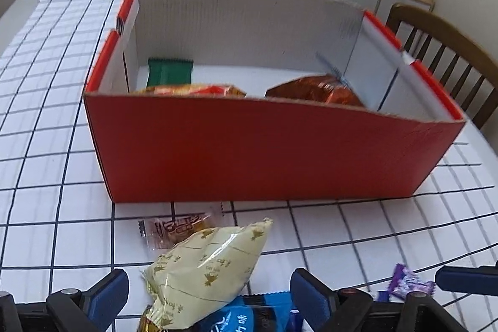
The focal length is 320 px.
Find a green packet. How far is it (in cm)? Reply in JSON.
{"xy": [170, 71], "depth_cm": 34.3}
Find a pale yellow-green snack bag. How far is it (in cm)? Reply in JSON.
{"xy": [209, 272], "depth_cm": 16.0}
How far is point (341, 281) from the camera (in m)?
0.22
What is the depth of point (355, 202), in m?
0.27
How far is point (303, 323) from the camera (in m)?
0.19
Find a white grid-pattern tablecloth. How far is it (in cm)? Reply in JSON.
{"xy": [2, 153], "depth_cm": 27.3}
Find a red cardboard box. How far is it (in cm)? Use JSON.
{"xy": [272, 153], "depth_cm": 20.7}
